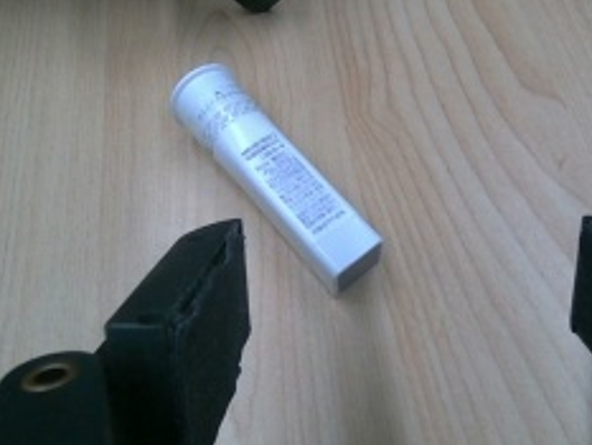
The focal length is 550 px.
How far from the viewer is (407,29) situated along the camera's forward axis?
228mm

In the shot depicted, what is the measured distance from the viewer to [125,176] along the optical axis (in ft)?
0.682

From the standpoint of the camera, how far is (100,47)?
0.240m

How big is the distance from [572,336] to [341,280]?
0.074 metres

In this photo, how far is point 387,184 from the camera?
0.194 m

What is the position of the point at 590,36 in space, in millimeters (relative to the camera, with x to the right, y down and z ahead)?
(123, -78, 216)

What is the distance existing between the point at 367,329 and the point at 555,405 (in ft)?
0.196

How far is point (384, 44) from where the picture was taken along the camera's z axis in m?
0.225

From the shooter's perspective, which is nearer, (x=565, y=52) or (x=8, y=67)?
(x=565, y=52)

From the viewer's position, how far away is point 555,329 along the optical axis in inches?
6.44

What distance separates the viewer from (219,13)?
0.242 m

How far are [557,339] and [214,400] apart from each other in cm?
12.2

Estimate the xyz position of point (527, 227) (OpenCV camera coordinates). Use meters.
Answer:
(0.079, 0.002, 0.180)

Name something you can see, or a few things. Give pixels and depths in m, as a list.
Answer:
- small white tube [275,176]: 0.175 m

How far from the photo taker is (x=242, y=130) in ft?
0.599

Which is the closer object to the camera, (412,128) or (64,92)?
(412,128)

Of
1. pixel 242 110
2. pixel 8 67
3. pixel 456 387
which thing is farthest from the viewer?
pixel 8 67

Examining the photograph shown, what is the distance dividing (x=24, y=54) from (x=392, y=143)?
15.8 cm
